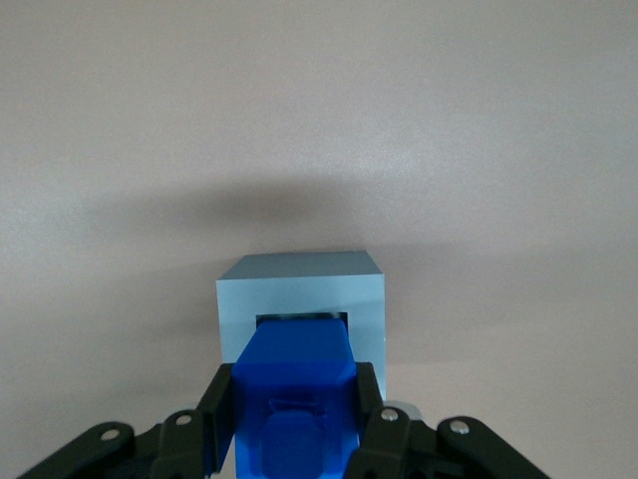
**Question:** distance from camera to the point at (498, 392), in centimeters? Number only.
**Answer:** 30.1

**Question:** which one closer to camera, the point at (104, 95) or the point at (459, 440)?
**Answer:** point at (459, 440)

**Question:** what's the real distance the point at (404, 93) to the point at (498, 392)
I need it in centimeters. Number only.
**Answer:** 24.1

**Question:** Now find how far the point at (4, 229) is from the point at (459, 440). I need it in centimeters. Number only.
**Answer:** 33.1

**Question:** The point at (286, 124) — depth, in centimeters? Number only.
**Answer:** 27.3

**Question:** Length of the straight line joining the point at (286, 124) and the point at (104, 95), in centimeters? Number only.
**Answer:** 13.0

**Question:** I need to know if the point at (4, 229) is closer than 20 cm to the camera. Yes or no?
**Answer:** No.

